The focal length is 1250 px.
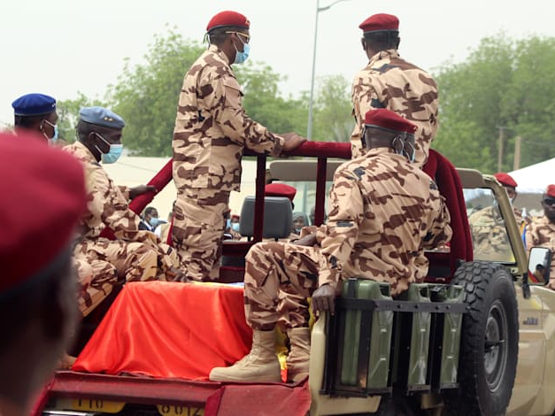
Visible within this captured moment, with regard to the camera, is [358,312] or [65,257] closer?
[65,257]

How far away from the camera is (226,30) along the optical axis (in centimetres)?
754

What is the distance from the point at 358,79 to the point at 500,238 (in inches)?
56.6

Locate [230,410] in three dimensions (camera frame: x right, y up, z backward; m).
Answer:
(-0.21, -0.90, -5.54)

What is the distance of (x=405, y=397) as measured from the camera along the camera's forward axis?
6220 millimetres

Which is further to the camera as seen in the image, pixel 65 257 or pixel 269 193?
pixel 269 193

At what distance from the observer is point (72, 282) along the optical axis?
5.11 ft

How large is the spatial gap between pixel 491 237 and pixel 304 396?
115 inches

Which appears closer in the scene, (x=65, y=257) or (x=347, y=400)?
(x=65, y=257)

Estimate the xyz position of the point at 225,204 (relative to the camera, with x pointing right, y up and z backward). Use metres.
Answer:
(-0.31, 0.02, -7.33)

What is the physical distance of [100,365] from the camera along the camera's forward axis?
6047 millimetres

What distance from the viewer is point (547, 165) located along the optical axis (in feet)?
91.3

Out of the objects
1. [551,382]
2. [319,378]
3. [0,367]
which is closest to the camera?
[0,367]

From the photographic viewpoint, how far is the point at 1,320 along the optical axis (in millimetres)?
1423

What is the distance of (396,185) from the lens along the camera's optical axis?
20.3 feet

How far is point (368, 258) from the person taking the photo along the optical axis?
616cm

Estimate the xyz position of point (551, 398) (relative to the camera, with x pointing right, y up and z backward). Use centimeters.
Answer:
(176, -123, -817)

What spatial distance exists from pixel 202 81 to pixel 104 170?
0.95 meters

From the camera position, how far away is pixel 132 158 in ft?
172

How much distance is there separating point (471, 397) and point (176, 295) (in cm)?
159

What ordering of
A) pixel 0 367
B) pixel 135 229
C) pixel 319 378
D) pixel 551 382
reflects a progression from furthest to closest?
pixel 551 382 > pixel 135 229 > pixel 319 378 > pixel 0 367

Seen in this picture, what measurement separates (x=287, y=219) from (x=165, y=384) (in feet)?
8.85

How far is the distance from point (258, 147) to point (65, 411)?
7.06 ft
